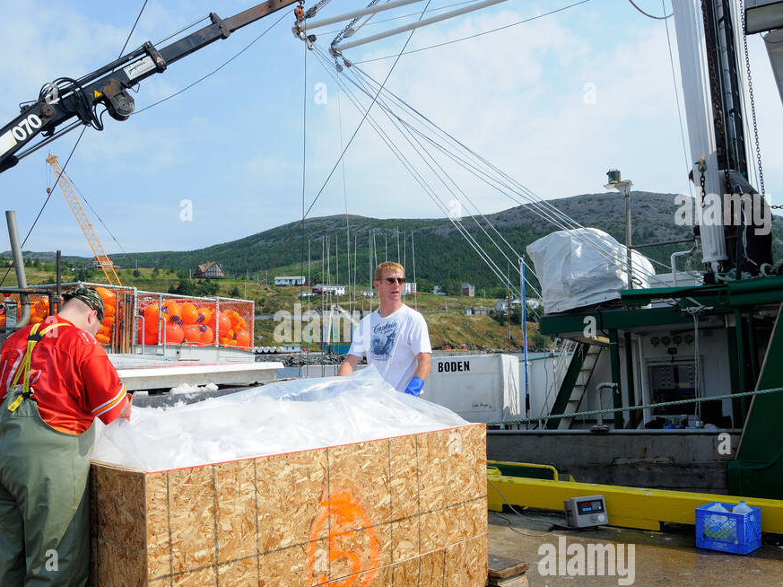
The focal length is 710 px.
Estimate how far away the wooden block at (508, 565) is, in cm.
484.8
